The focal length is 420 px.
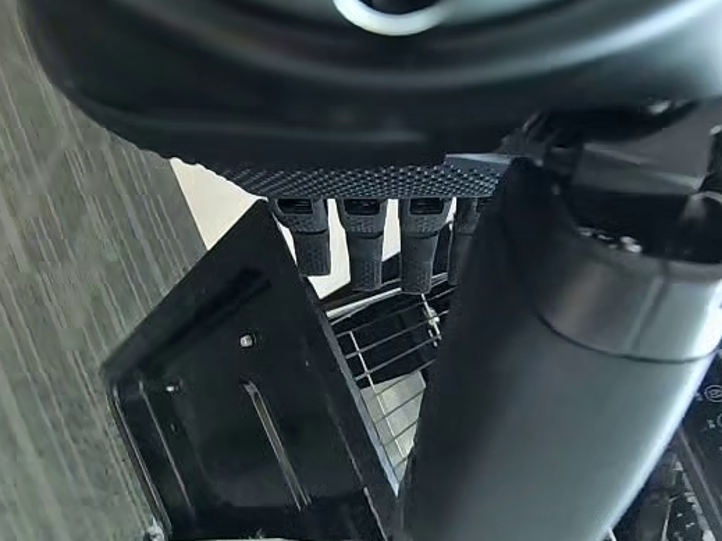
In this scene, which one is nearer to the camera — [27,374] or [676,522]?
[676,522]

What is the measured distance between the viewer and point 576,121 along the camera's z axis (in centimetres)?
5.3

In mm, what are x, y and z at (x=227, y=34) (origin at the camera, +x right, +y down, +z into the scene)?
(-15, -26, 48)

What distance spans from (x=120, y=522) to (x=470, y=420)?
68.5 centimetres

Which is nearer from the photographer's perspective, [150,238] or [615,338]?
[615,338]

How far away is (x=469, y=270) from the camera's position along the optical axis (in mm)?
65

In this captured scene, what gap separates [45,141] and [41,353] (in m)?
0.331

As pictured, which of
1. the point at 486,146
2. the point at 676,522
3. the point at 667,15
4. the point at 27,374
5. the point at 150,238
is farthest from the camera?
the point at 150,238

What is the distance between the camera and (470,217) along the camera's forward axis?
13.7 cm

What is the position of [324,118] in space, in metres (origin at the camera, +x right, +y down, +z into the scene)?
(-0.005, -0.020, 0.055)

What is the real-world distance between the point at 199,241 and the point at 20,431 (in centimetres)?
38.2

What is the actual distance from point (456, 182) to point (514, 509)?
0.216 feet

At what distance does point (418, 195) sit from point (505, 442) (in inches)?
2.38

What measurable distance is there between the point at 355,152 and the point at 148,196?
31.68 inches

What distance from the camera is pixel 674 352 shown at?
0.166 feet

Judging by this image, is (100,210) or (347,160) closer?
(347,160)

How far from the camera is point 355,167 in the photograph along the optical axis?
2.65 inches

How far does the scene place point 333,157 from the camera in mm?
65

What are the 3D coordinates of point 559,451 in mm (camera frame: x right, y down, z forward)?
(30, 27, 61)

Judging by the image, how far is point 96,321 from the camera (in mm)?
646

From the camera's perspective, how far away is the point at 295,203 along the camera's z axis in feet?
0.438

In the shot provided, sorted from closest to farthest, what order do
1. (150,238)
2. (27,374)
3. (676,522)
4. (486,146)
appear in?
1. (486,146)
2. (676,522)
3. (27,374)
4. (150,238)

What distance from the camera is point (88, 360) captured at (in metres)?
0.621
